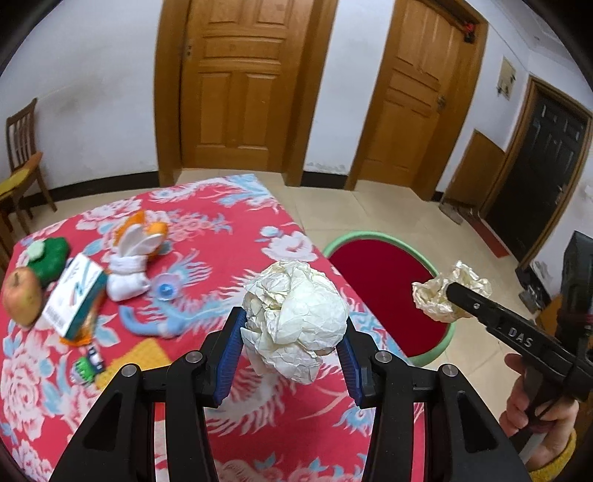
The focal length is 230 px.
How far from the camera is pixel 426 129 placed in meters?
1.568

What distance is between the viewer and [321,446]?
0.465ft

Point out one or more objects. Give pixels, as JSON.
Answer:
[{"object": "dark door", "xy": [549, 178]}]

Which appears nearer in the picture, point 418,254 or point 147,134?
point 418,254

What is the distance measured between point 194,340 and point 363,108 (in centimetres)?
156.3

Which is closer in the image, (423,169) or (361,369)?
(361,369)

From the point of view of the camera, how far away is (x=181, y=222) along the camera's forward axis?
31.3 cm

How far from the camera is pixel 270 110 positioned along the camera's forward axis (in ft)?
4.454

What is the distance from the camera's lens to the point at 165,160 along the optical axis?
1253 millimetres

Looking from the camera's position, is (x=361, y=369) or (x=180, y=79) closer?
(x=361, y=369)

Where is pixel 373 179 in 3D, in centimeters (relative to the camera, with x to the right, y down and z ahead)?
(73.7, -66.4, 189.1)

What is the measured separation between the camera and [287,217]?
1.179 feet

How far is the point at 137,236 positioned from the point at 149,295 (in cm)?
6.8

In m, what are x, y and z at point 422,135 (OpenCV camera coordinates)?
(1.183, -1.066, 1.612)

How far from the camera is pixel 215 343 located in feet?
0.275

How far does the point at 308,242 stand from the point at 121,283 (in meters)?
0.246

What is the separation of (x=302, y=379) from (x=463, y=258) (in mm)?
1792

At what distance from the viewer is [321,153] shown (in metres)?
1.439
